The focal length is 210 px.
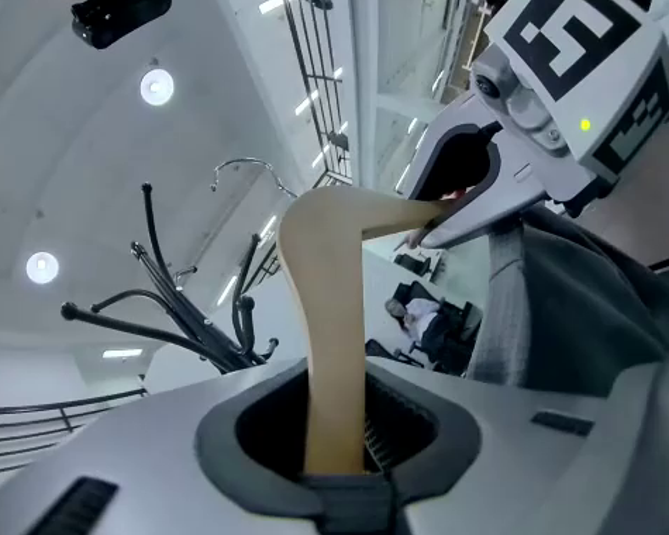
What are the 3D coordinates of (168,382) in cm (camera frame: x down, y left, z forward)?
(183.3, 257.3, 259.6)

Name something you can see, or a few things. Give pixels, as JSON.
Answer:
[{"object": "grey garment", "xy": [569, 306]}]

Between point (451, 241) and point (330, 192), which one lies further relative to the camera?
point (451, 241)

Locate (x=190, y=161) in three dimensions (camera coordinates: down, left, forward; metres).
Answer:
(-2.173, 2.976, 3.566)

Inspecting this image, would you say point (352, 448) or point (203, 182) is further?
point (203, 182)

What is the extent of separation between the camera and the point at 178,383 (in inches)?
100.43

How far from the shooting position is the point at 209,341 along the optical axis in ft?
0.95

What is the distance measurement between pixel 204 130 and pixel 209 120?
0.716 ft

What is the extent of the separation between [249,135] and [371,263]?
4184 millimetres

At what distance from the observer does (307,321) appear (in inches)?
3.79

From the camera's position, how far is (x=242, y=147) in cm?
434.6

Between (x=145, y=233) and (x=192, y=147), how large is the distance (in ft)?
6.65

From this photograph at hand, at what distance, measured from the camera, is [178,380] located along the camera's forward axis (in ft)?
8.43

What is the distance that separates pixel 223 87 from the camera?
305.8cm

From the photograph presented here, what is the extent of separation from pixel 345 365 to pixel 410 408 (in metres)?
0.04

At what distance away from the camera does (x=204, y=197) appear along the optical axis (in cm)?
437.4

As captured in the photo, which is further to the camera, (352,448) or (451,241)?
(451,241)

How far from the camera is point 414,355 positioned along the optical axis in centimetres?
220.4
